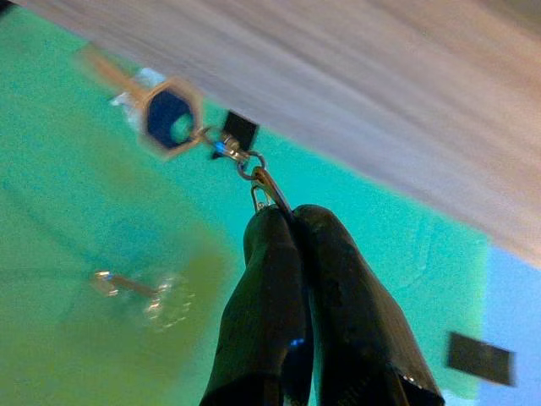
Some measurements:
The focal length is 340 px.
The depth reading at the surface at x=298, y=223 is 9cm.
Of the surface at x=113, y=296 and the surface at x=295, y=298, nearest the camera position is the surface at x=295, y=298.
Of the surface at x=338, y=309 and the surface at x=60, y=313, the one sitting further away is the surface at x=60, y=313.
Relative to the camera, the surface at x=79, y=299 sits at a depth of 16cm.
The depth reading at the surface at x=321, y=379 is 7cm.
